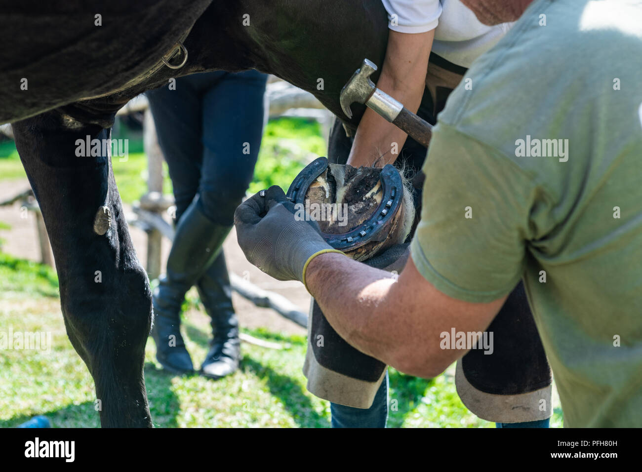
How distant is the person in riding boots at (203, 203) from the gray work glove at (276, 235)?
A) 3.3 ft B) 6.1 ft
A)
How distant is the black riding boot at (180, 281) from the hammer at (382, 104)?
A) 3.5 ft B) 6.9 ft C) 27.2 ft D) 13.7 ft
A)
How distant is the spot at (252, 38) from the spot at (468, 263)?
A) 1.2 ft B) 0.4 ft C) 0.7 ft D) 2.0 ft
D)
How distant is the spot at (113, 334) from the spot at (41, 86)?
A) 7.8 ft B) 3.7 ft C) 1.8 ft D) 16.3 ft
C)
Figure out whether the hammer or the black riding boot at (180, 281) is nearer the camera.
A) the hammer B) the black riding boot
A)
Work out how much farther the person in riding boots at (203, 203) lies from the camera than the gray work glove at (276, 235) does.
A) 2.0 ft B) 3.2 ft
B)
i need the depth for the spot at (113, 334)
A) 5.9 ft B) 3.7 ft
A)
